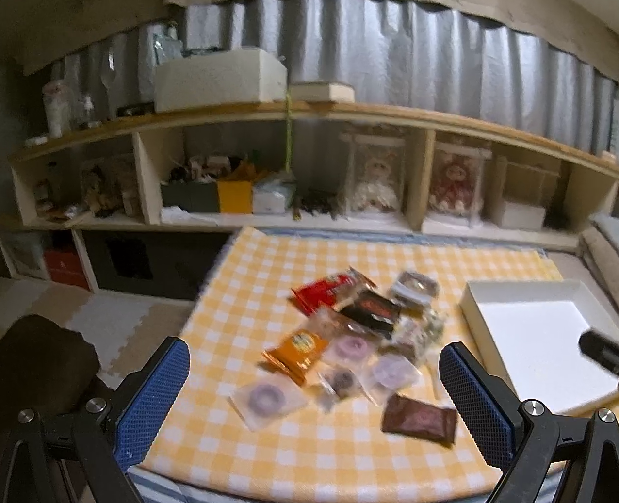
nearer item, the spot at (248,278) vs the spot at (397,22)	The spot at (248,278).
which farther the spot at (465,175) or the spot at (391,481)	The spot at (465,175).
depth at the spot at (184,240)	75.7cm.
the spot at (338,292) compared to the spot at (145,375), nearer	The spot at (145,375).
straight-line distance the spot at (465,175) to the spot at (145,375)	79.8cm.
